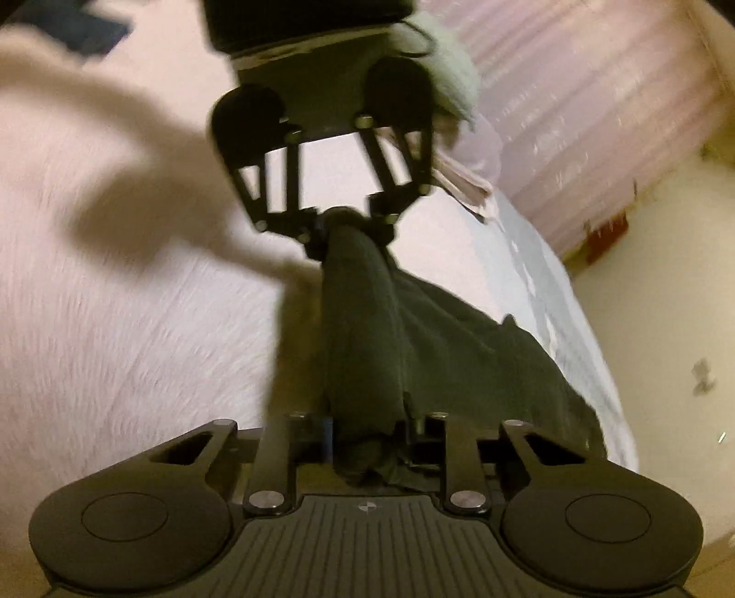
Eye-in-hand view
(1) Of the spot at (182, 546) and the spot at (215, 169), is the latter farther from the camera? Answer in JSON.
Solution: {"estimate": true}
(2) i need the depth for the spot at (526, 160)
(Unit: centimetres) Answer in JSON.
Solution: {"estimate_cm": 164.9}
(3) Is the spot at (601, 316) nearer to the camera than the spot at (377, 151), or the other way round? Answer in JSON.
Solution: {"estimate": "spot at (377, 151)"}
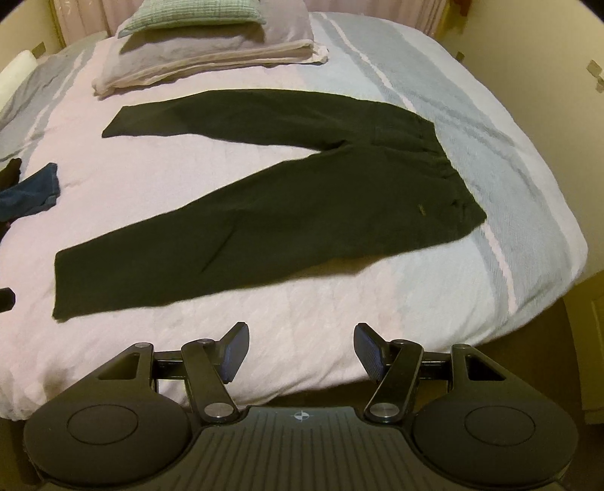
(4) Of the spot at (172, 196) and the spot at (221, 291), is the latter farther from the camera? Answer in JSON.
Solution: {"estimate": false}
(5) i need the depth for the spot at (178, 53)
(Unit: centimetres) Answer in JSON.
Solution: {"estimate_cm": 59.0}
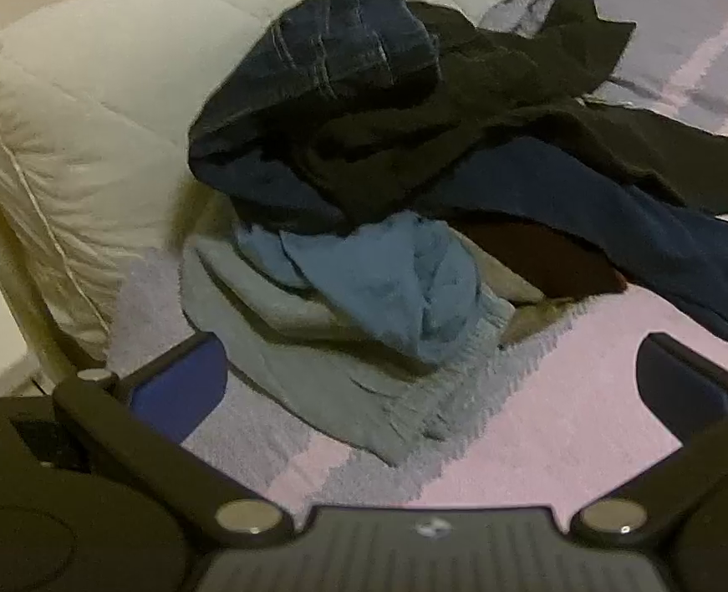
(6) i need the depth for the spot at (330, 213)
(Unit: centimetres) Answer in JSON.
Solution: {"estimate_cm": 56.9}
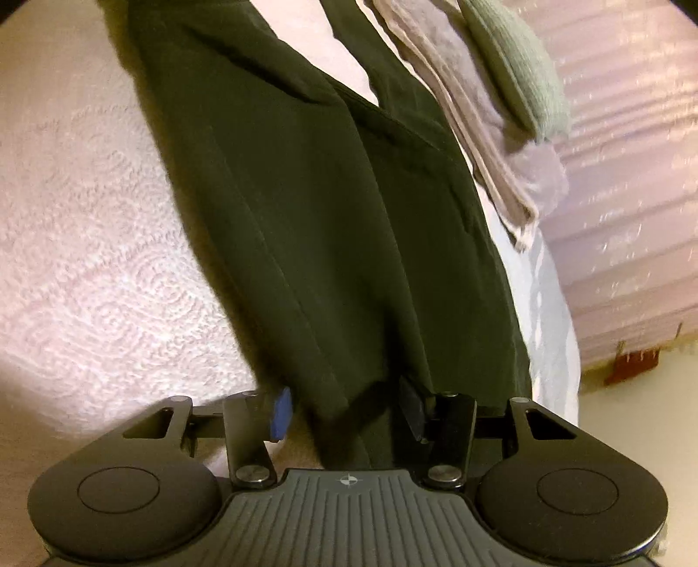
(7) i need the depth for the spot at (577, 466)
(Unit: centimetres) Answer in JSON.
Solution: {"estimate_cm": 4.8}
